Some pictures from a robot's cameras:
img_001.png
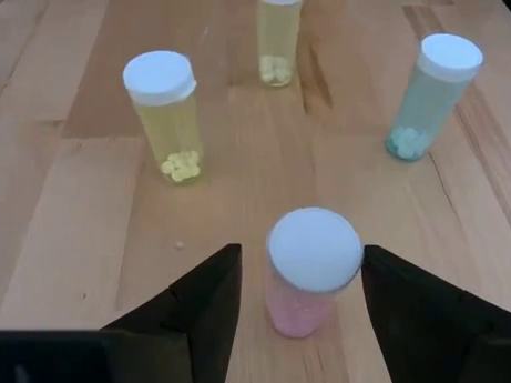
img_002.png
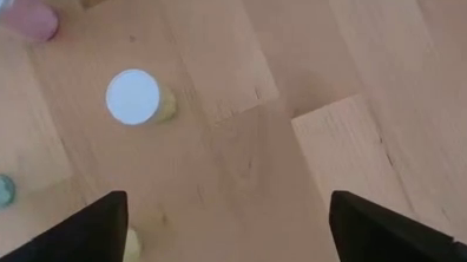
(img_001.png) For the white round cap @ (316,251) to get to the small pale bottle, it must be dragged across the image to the right.
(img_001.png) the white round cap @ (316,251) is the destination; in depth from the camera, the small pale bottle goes closer
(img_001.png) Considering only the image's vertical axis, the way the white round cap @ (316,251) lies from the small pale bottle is down.
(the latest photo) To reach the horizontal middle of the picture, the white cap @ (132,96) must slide right.
